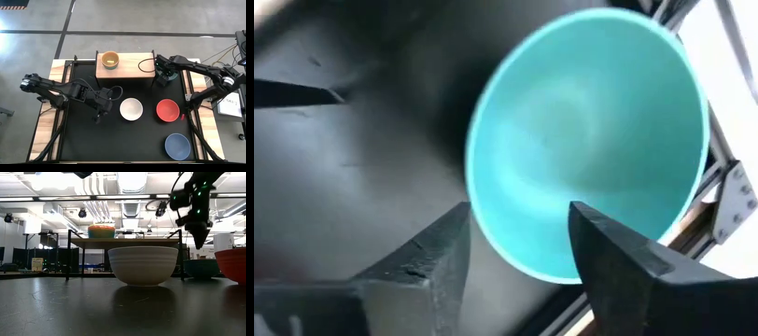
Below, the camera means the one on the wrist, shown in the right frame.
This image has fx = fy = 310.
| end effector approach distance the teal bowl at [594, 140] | 13.0 centimetres |
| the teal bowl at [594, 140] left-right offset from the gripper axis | right 6.2 centimetres |
